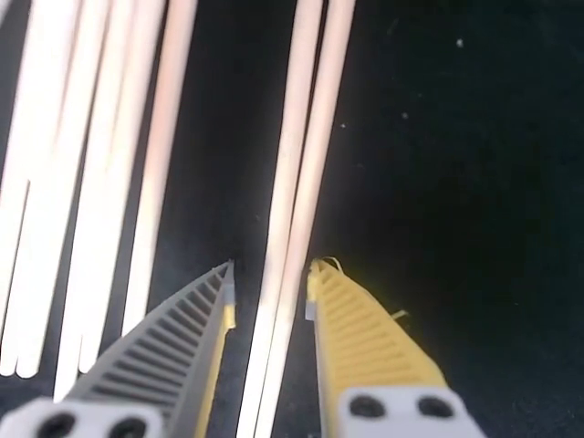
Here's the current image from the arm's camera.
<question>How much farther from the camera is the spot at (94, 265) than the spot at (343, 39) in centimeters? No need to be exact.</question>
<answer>2</answer>
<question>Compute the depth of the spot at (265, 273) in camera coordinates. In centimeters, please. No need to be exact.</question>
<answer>13</answer>
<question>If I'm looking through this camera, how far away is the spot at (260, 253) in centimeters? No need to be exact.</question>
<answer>13</answer>
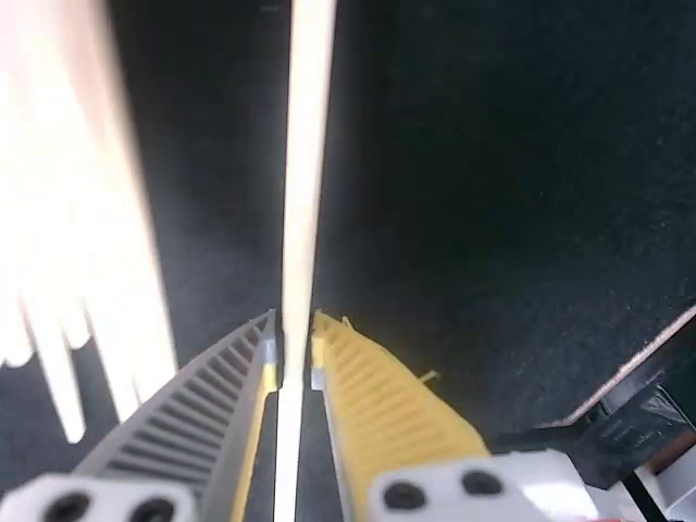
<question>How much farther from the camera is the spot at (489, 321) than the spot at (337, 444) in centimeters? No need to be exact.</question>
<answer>6</answer>
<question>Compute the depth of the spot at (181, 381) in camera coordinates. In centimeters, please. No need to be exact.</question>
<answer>10</answer>
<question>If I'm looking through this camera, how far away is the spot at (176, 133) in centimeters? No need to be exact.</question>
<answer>12</answer>
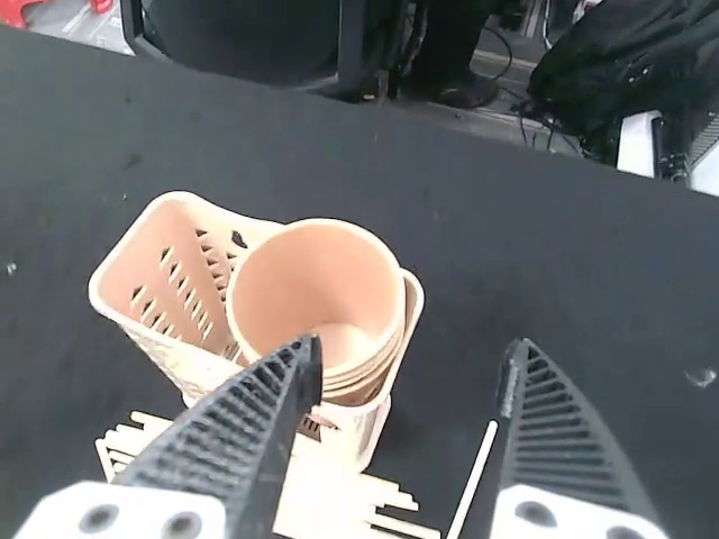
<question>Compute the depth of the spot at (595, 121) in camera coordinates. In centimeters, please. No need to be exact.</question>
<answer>109</answer>
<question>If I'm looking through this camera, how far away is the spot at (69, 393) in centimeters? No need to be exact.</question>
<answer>37</answer>
